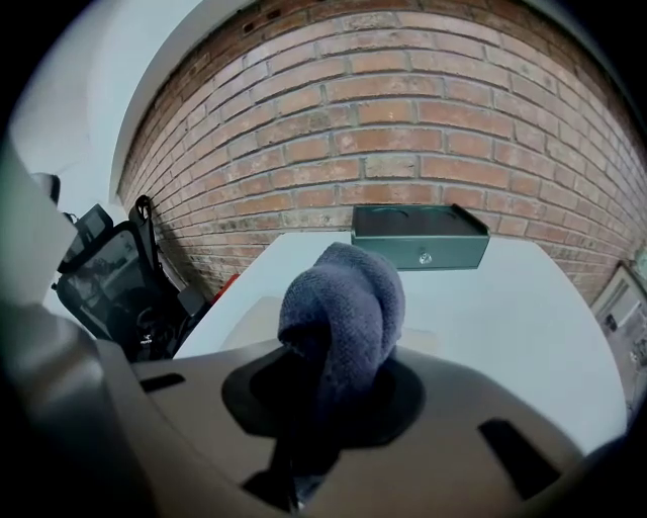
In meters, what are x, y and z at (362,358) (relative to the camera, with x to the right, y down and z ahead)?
(0.017, 0.046, 0.062)

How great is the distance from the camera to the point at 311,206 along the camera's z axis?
1.313 ft

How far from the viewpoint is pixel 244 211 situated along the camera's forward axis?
476 mm

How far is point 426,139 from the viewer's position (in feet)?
0.76

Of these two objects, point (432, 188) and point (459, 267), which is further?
point (432, 188)

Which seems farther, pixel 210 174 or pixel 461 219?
pixel 210 174

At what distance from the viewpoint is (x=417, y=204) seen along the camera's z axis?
31.4 centimetres

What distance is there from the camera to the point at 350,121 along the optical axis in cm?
25.5

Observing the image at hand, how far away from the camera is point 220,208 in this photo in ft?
1.64

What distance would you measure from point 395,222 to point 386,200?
103mm

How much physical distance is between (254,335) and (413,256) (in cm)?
28.0

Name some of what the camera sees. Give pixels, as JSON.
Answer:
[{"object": "fuzzy dark grey cloth", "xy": [344, 303]}]

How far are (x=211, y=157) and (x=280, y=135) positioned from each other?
0.907ft

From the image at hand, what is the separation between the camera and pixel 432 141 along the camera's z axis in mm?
229

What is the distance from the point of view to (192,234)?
661 millimetres

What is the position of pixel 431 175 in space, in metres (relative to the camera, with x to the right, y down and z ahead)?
(0.232, -0.182, 0.270)

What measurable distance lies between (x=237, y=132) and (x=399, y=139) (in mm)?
417

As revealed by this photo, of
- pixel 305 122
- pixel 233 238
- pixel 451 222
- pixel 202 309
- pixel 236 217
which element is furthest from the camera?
pixel 233 238
